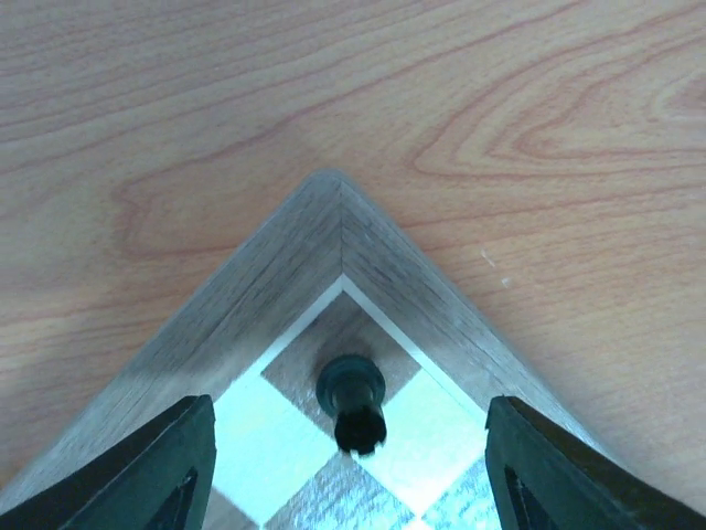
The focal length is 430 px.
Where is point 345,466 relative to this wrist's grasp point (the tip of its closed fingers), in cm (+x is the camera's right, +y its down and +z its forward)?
(-0.2, 1.9, 2.1)

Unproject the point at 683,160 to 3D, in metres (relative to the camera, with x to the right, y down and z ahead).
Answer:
(0.112, -0.036, 0.143)

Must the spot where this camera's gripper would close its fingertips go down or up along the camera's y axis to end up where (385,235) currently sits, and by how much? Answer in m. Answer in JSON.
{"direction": "up", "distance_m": 0.042}

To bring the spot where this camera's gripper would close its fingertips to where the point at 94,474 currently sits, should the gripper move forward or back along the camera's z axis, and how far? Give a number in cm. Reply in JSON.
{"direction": "back", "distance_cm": 3.4}

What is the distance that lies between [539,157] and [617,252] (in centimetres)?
4.2

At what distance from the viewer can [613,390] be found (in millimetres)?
149

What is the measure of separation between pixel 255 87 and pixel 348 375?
8.8 centimetres

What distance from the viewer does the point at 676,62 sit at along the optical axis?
0.456 ft

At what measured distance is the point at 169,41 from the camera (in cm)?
12.5

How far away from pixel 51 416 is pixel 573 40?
20.2 centimetres

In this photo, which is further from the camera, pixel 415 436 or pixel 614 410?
pixel 614 410

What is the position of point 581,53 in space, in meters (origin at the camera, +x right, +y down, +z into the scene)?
(0.074, -0.068, 0.136)

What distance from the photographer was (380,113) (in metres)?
0.132

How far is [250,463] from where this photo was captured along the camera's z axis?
0.114 m

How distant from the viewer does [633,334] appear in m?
0.147

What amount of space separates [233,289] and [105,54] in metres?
0.080

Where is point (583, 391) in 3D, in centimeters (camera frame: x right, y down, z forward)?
(8.1, 4.3, 14.8)

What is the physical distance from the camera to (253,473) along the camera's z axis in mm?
114

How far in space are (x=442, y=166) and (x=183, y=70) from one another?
0.083 m

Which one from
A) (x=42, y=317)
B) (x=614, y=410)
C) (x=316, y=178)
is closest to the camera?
(x=316, y=178)

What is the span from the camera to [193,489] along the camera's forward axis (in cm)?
8.4

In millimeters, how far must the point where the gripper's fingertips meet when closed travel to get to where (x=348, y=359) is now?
18

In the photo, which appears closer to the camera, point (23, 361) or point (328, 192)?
point (328, 192)

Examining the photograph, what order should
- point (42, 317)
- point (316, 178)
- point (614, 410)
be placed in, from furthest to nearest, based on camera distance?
point (614, 410) > point (42, 317) > point (316, 178)

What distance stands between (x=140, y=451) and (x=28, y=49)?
12.1 centimetres

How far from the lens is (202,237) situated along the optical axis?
131 mm
